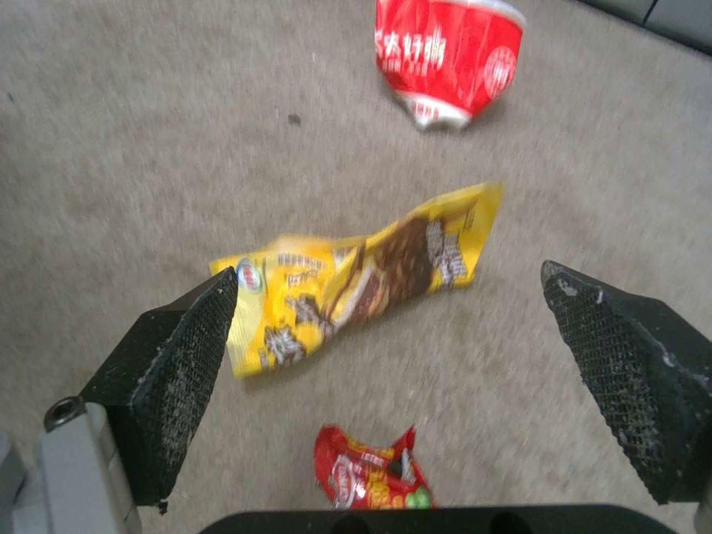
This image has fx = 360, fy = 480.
**Question:** Estimate the real-world distance between the surface at (233,41) and the surface at (651,416). Give it in cm.
**Answer:** 42.7

**Question:** From where the camera is, is the yellow wrapper at (357,277) the more distant one compared to the small red wrapper at (368,470)?
**Answer:** yes

**Question:** What depth would a depth sensor at the camera report for the crushed red cup at (446,55) (cm)?
**Answer:** 36.6

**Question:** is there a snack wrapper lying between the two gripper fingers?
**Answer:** yes, there is

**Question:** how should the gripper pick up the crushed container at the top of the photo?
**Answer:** close gently around its sides, since it's already dented and could crumple more.

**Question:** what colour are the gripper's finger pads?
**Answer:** the finger pads are black.

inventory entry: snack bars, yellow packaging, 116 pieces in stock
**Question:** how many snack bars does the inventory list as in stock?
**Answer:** 116 pieces

